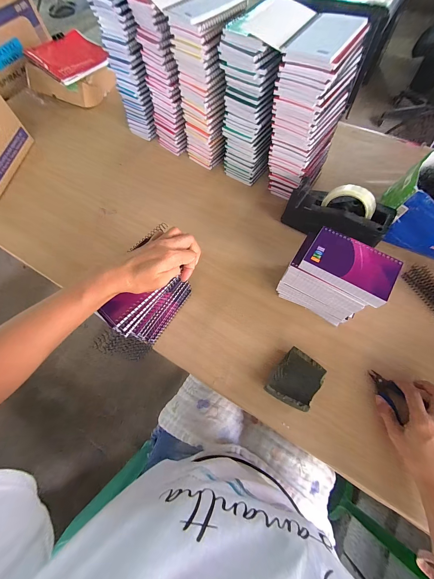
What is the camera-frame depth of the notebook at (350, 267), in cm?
37.0
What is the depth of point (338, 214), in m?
0.447
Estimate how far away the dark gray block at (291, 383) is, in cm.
40.3
